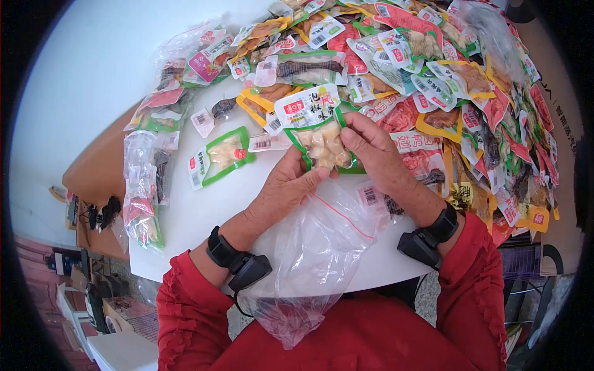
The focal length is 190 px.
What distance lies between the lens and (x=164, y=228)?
31.2cm

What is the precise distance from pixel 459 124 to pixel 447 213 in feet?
0.522

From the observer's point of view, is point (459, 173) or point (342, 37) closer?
point (459, 173)

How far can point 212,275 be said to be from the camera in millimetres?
230

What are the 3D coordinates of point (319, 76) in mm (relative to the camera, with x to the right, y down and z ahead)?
(35, -198, 303)

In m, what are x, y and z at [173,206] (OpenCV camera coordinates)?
(-0.253, 0.043, 0.319)

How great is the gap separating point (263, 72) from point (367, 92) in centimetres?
19.0

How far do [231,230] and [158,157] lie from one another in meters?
0.257

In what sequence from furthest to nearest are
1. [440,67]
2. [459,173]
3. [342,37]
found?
[342,37] → [459,173] → [440,67]

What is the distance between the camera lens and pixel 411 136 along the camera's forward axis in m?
0.259

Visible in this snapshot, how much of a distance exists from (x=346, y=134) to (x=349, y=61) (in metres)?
0.186

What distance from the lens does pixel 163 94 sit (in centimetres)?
33.4

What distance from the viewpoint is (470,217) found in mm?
190

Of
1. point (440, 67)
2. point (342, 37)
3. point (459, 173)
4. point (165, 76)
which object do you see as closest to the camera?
point (440, 67)

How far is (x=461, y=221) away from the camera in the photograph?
0.187m

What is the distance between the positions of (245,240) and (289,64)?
29.7 centimetres

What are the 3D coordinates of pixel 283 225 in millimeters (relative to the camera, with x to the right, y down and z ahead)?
(-24, 60, 277)

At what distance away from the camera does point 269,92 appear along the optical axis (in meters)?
0.298

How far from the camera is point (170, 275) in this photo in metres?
0.209

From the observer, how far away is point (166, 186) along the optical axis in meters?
0.322

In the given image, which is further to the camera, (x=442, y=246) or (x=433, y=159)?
(x=433, y=159)

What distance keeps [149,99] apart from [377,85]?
52.1 centimetres
